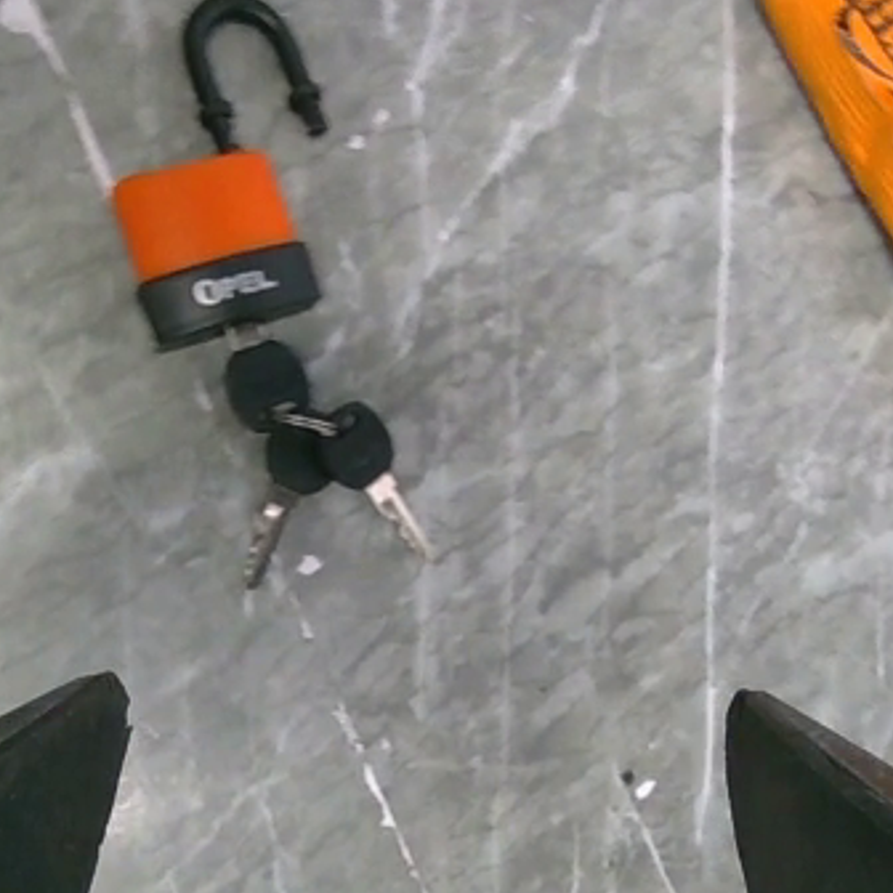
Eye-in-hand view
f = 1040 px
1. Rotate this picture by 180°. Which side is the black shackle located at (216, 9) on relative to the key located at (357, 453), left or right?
right
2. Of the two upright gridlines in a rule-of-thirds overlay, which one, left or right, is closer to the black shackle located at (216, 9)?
left
